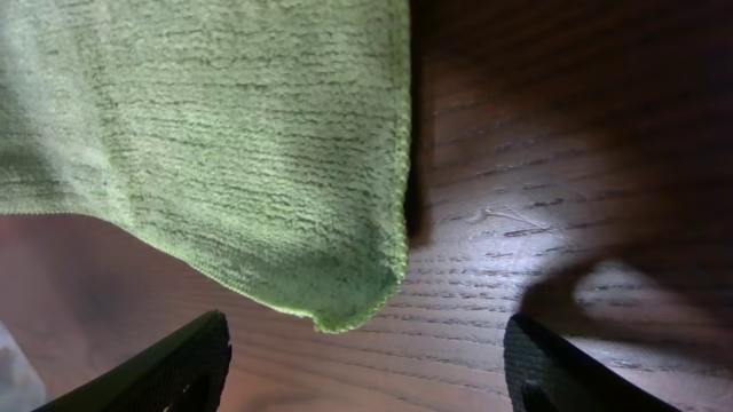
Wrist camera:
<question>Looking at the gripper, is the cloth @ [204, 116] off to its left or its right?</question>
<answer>Left</answer>
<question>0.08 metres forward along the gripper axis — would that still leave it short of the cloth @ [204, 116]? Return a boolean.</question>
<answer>False</answer>
